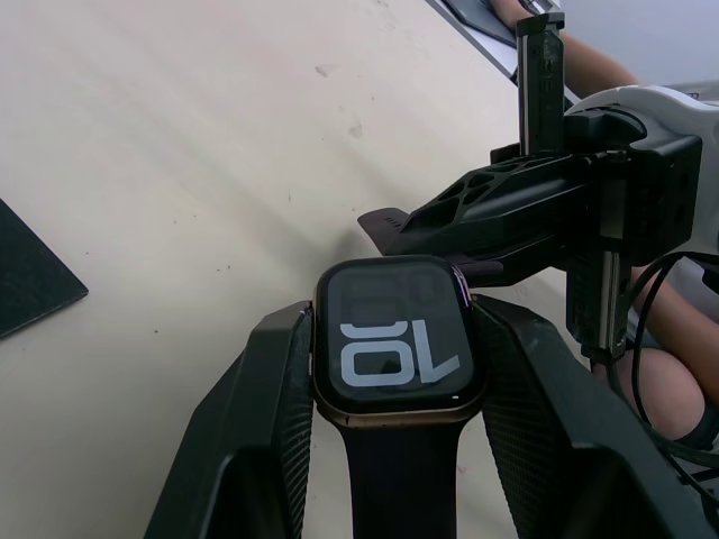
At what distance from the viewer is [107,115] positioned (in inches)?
8.09

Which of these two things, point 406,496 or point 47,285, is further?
point 47,285

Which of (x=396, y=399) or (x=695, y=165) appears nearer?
(x=396, y=399)

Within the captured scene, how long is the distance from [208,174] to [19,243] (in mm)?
91

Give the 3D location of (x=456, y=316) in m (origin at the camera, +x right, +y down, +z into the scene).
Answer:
(0.020, 0.010, 0.093)

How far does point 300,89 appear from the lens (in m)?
0.310

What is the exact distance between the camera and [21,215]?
6.17 inches

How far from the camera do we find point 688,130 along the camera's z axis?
0.459ft

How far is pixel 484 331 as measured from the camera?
8.9 centimetres

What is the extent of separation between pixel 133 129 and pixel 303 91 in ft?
0.445

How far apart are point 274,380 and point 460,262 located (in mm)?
71

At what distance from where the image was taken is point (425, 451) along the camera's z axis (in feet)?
0.277

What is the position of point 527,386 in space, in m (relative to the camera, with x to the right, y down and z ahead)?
(0.025, 0.017, 0.066)

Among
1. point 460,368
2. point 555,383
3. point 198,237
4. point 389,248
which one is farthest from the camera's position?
point 198,237

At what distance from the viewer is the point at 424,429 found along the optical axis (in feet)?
0.274

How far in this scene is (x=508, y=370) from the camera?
0.075 metres

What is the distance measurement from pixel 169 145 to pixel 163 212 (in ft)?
0.141

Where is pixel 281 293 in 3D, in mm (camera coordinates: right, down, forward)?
(-36, 11, 203)

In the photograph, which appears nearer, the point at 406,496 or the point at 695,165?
the point at 406,496

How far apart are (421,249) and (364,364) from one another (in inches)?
1.87

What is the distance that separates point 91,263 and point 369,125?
228mm

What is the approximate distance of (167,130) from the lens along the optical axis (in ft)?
0.722

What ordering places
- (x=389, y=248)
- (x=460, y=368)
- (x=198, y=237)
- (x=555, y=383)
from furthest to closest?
1. (x=198, y=237)
2. (x=389, y=248)
3. (x=460, y=368)
4. (x=555, y=383)
